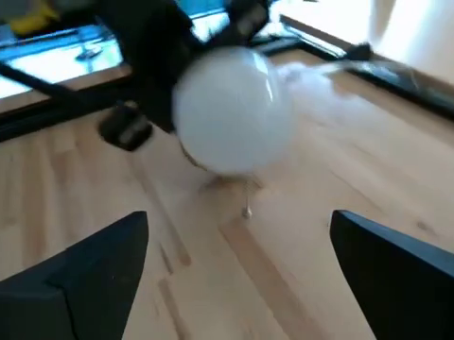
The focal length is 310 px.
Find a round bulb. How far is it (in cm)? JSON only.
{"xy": [235, 110], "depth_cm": 13.1}
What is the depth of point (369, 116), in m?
0.497
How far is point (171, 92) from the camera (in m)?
0.257
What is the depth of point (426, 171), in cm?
39.9
